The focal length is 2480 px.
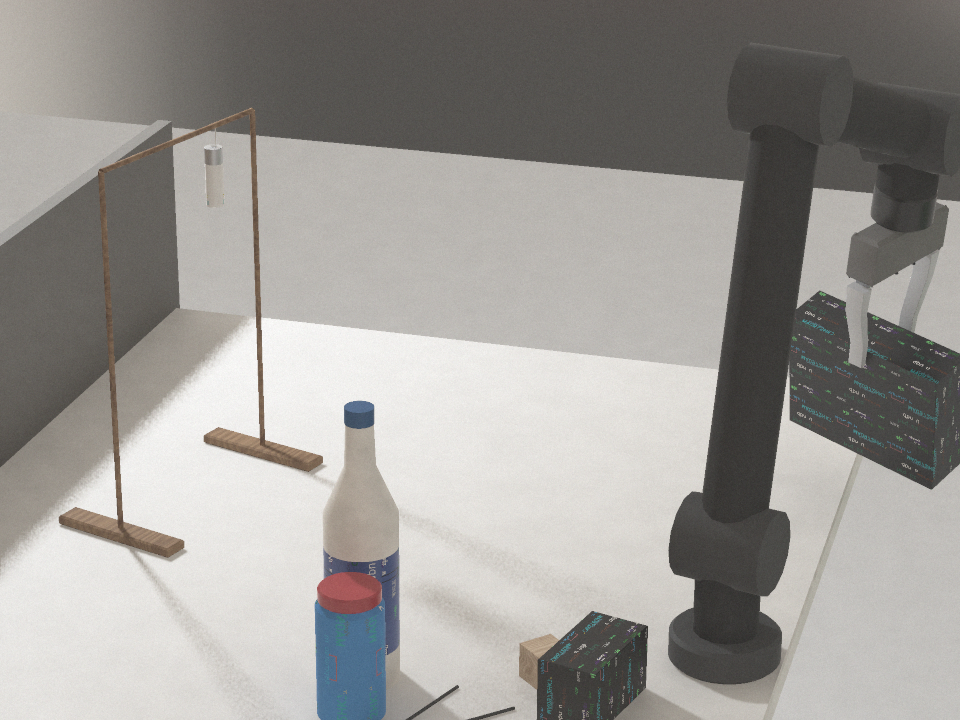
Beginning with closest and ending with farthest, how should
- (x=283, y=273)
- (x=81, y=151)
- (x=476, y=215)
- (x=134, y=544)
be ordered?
(x=134, y=544), (x=283, y=273), (x=476, y=215), (x=81, y=151)

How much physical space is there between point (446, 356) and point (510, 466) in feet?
1.175

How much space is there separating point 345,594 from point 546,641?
0.248 metres

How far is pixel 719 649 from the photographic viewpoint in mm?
2529

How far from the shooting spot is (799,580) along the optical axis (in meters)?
2.745

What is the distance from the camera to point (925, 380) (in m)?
2.767

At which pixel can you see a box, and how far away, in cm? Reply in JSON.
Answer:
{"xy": [878, 396], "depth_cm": 283.7}

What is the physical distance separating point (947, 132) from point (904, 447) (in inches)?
15.63

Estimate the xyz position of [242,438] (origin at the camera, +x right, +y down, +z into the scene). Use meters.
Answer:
(-0.292, 0.097, 3.058)

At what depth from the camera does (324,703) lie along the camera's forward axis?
8.002ft

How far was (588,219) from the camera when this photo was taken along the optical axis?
665.3 cm

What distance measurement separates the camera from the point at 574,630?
2.487 m

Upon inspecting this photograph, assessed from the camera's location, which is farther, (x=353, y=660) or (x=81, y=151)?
(x=81, y=151)

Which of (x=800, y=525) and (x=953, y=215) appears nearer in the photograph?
(x=800, y=525)

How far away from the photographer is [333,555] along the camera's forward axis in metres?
2.462

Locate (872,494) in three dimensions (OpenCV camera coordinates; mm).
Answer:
(804, 276, 5090)

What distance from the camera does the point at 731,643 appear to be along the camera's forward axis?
8.329ft

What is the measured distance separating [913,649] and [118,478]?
210.4cm
